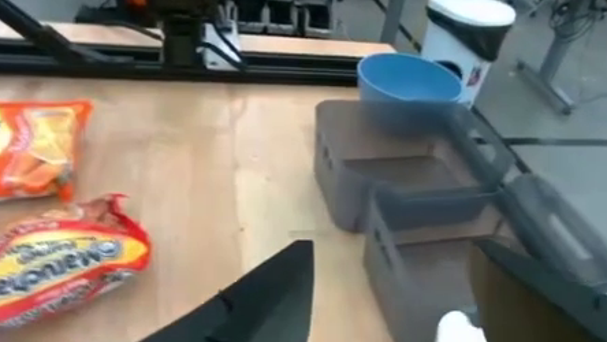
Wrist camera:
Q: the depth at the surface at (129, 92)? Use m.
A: 0.621
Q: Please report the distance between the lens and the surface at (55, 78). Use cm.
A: 62.5
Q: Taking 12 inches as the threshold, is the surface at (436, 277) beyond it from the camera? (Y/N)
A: Y
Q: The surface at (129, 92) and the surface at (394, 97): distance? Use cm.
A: 35.6
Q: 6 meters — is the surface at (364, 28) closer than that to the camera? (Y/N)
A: Y
